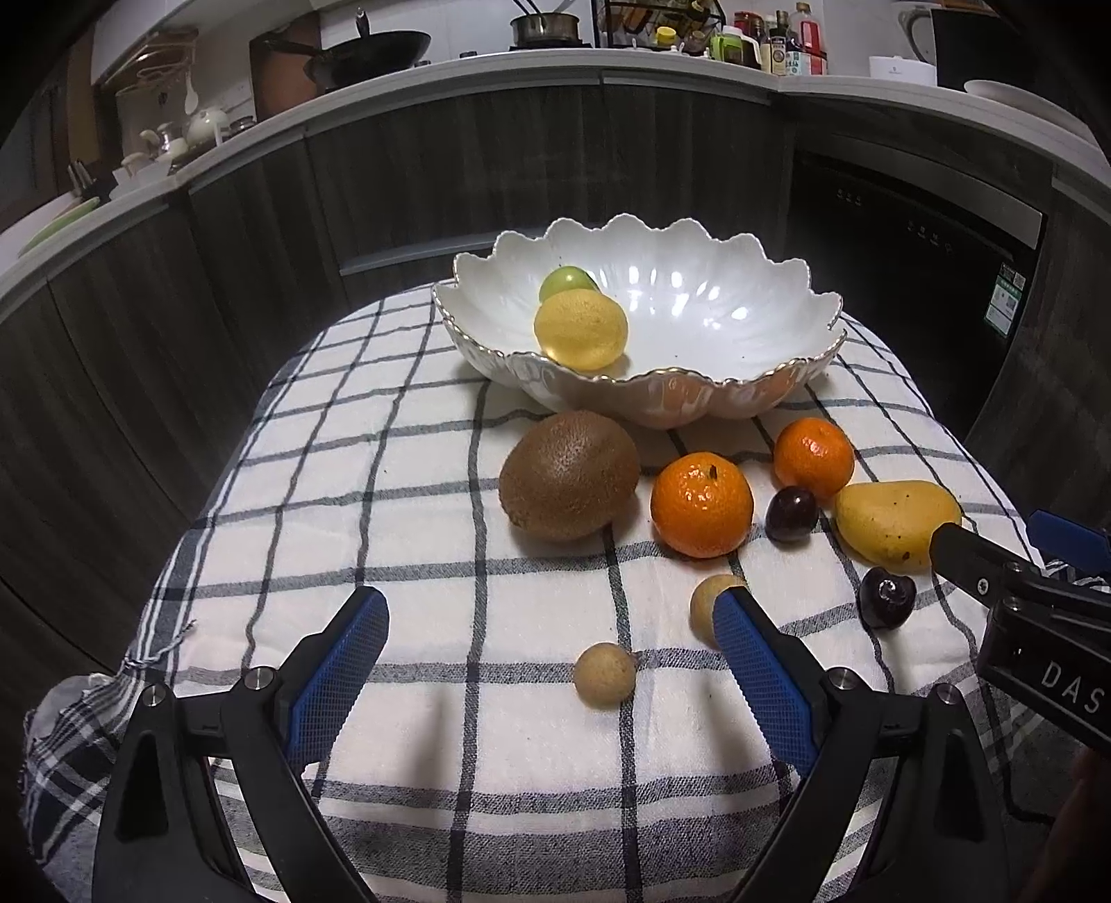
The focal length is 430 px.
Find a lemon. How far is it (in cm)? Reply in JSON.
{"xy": [580, 327], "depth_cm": 24.7}
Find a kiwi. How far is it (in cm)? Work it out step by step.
Location: (573, 471)
Opposite edges: (522, 529), (615, 423)
Span in pixels = sqrt((615 - 522)**2 + (529 - 423)**2) = 141 px
True span ~ 6.0 cm
Depth = focal length * true span / span in pixels = 430 * 6.0 / 141 = 18.3 cm
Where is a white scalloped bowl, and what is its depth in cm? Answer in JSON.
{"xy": [727, 327], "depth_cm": 31.8}
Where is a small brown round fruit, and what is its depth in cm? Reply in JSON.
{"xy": [603, 669], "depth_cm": 13.4}
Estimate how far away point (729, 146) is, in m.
0.62
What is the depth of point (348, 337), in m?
0.38
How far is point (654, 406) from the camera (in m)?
0.20
